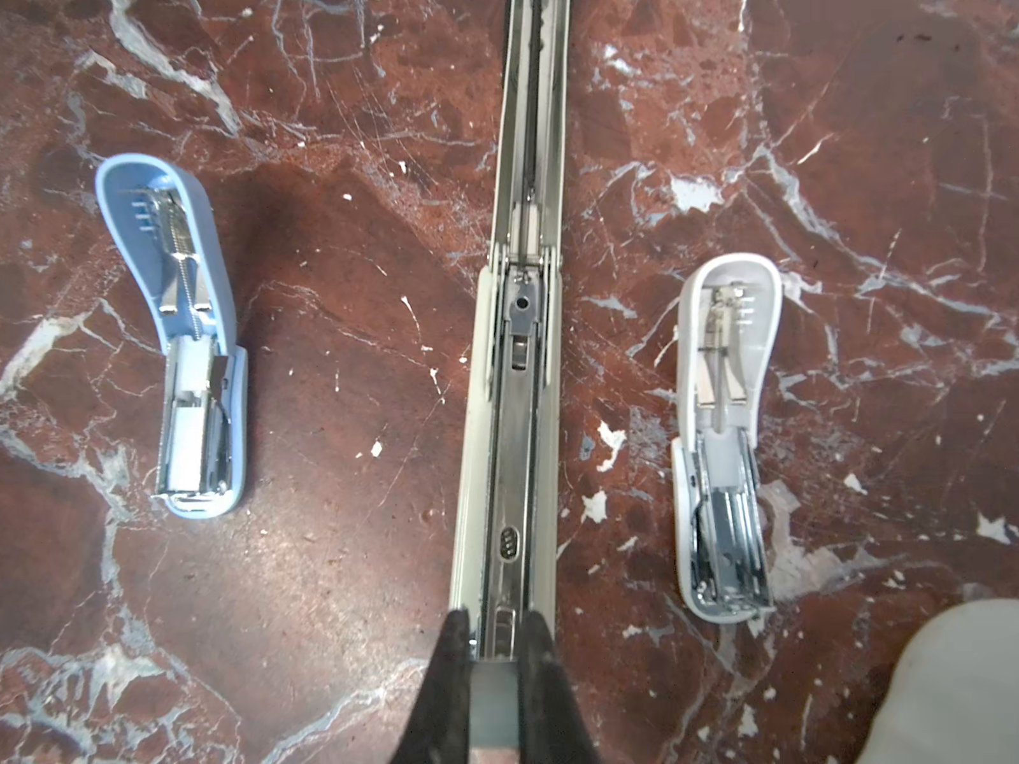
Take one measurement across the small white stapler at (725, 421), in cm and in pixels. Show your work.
Actual span ≈ 11.3 cm
Opposite edges: (719, 623), (731, 254)
Span in the image = sqrt((731 - 719)^2 + (623 - 254)^2) = 369 px
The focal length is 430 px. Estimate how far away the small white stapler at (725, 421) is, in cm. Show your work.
Depth = focal length * actual span / span in the image = 430 * 11.3 / 369 = 13.2 cm
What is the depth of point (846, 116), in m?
0.181
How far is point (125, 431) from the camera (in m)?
0.164
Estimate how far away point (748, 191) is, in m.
0.176
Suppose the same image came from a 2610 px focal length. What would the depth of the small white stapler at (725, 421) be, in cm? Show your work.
Depth = focal length * actual span / span in the image = 2610 * 11.3 / 369 = 79.9 cm
